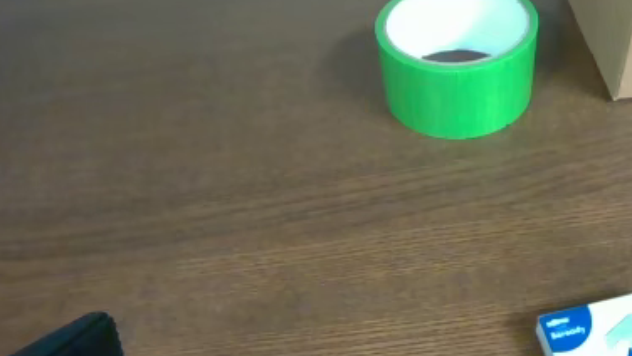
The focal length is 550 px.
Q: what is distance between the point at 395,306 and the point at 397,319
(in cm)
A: 0.6 cm
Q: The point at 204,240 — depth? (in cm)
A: 29.3 cm
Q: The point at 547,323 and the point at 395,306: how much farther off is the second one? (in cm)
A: 3.8 cm
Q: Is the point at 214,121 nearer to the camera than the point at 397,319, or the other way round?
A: the point at 397,319
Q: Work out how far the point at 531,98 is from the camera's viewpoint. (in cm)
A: 30.8 cm
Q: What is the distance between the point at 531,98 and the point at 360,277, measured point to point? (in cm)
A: 15.1 cm
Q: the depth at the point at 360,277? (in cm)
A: 25.8 cm
